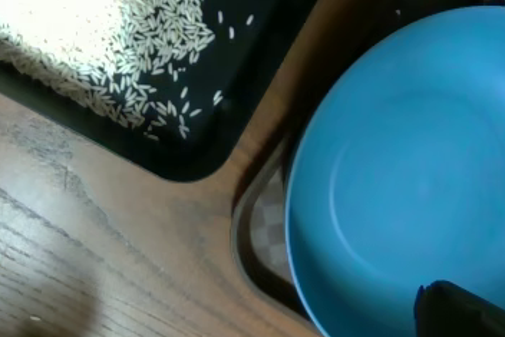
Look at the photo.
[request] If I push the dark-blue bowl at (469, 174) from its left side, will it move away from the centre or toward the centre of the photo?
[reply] away from the centre
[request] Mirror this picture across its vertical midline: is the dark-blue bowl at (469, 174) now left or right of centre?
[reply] left
